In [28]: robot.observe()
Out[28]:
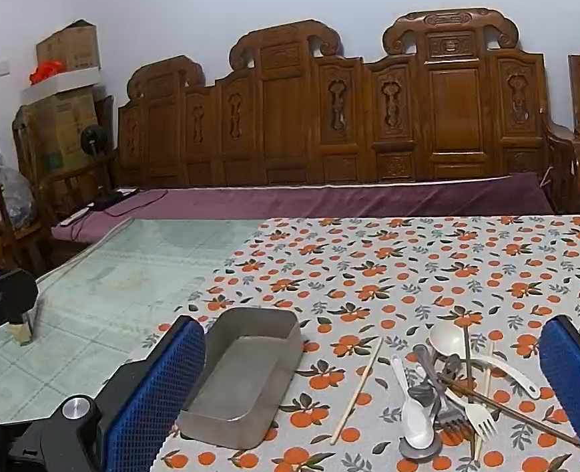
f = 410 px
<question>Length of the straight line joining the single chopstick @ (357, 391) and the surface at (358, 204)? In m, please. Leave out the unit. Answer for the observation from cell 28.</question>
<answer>0.94</answer>
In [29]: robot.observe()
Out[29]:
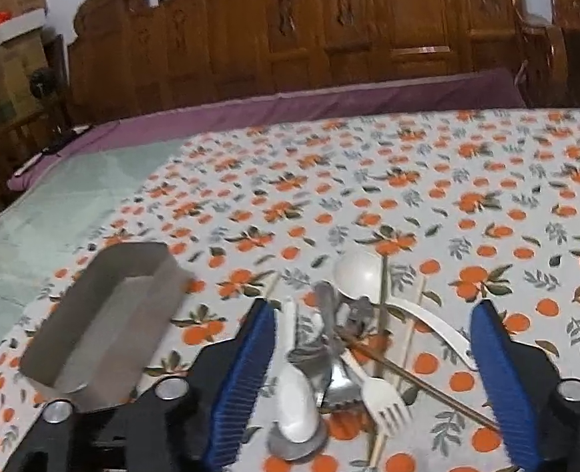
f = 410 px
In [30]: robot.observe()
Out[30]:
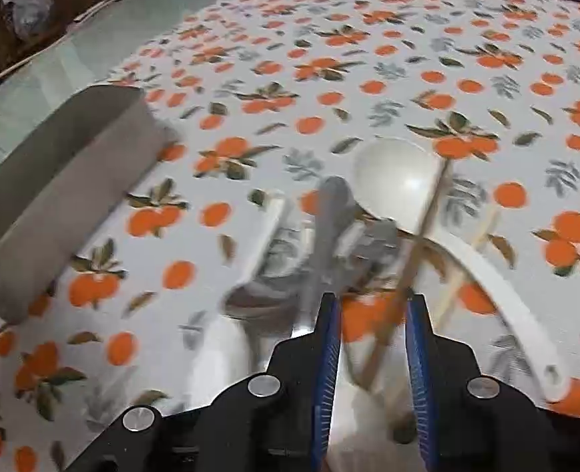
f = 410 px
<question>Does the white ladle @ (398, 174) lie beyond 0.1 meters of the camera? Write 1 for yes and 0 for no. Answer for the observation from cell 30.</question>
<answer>1</answer>
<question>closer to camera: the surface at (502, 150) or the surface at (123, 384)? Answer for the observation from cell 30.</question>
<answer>surface at (123, 384)</answer>
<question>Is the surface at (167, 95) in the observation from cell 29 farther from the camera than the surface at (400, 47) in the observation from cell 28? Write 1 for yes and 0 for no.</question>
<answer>1</answer>
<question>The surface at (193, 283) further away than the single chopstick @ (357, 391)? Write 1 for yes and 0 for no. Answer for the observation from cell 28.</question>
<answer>1</answer>
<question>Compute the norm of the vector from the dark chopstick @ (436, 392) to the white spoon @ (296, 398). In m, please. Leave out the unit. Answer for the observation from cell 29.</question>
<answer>0.10</answer>
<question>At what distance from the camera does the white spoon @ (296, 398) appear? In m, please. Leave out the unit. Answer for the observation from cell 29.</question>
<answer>0.29</answer>
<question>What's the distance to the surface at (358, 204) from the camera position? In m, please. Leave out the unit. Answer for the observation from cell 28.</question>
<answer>1.35</answer>
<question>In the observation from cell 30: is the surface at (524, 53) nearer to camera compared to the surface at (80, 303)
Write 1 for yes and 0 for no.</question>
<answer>0</answer>
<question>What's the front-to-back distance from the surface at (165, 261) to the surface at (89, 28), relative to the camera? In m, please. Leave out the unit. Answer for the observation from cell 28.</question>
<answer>1.07</answer>
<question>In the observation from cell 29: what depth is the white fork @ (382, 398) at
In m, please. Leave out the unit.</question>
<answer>0.27</answer>
